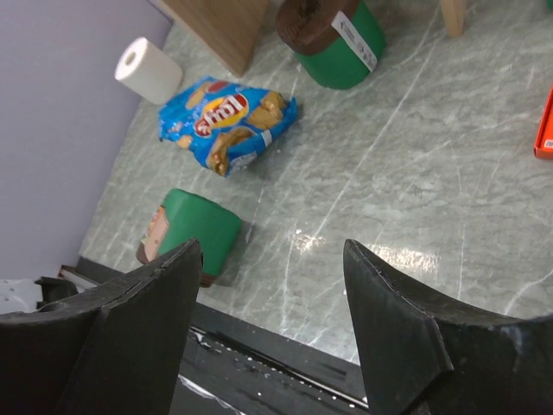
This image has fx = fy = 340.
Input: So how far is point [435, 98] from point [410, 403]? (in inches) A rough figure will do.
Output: It comes to 16 in.
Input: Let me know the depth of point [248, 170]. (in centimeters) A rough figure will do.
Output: Roughly 56 cm from the viewpoint.
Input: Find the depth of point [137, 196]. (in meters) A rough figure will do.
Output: Close to 0.72 m.
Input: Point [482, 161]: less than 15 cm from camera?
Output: no
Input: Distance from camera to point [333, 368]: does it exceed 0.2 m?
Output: yes
